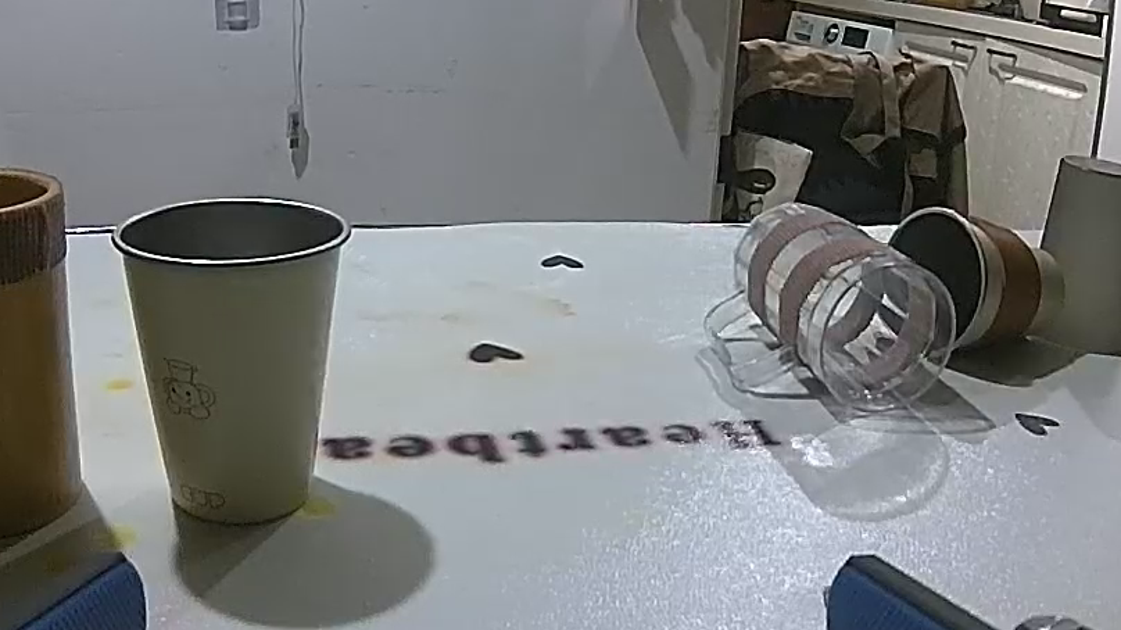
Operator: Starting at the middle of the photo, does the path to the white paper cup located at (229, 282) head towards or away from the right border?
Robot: Away from.
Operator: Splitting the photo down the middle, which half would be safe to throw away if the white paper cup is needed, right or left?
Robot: Right.
